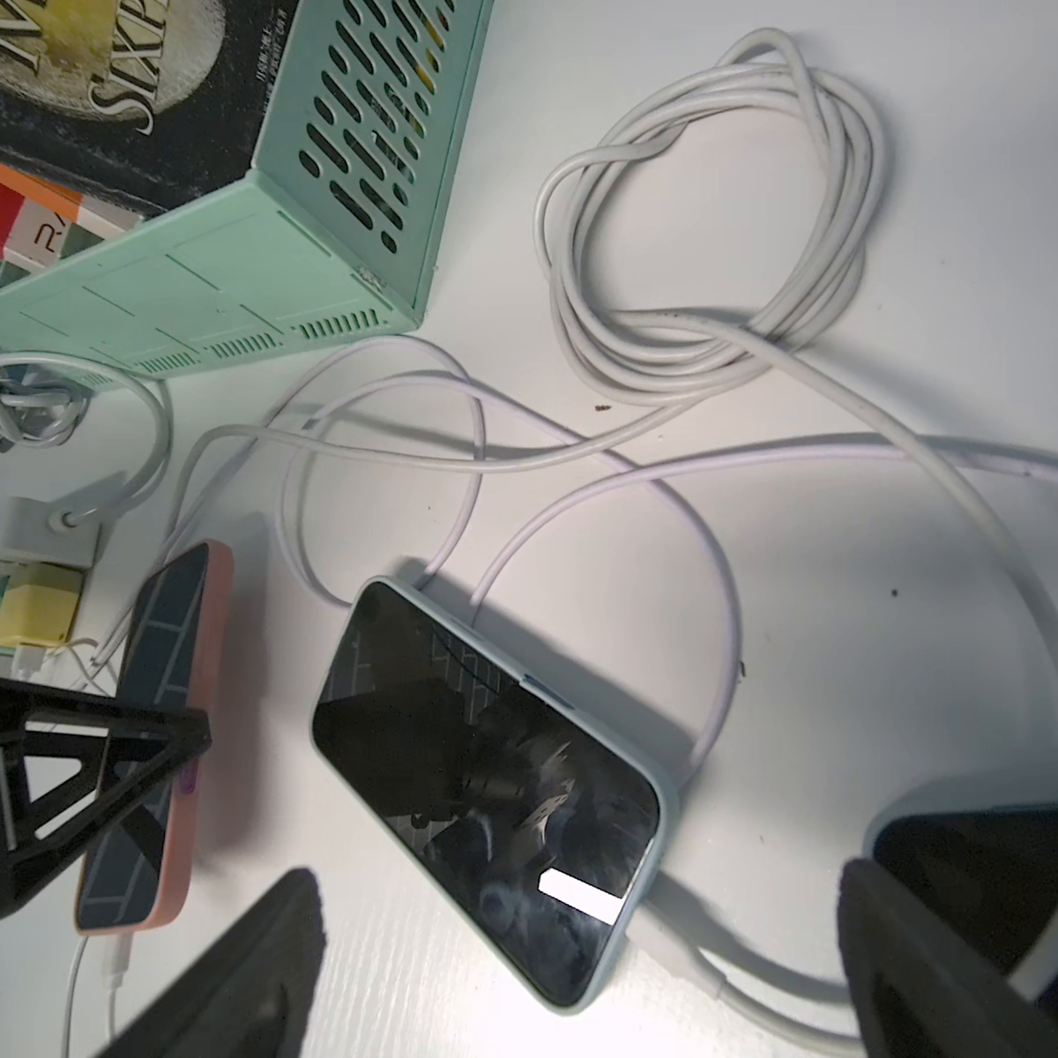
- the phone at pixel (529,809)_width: 70 mm.
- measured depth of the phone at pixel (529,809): 185 mm.
